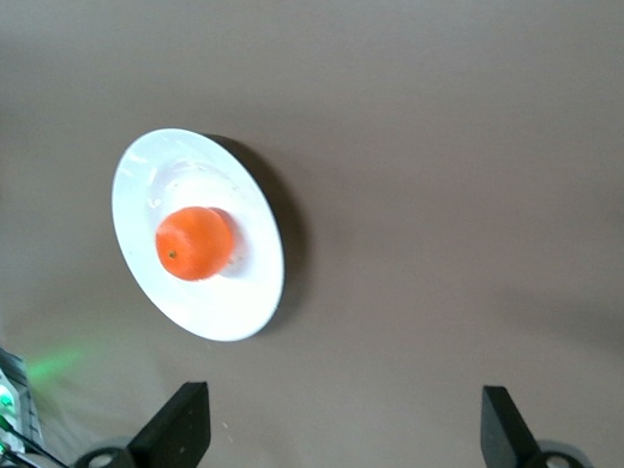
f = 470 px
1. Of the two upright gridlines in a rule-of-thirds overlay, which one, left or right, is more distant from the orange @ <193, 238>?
Right
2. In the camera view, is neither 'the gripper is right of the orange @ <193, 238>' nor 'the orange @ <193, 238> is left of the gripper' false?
Yes
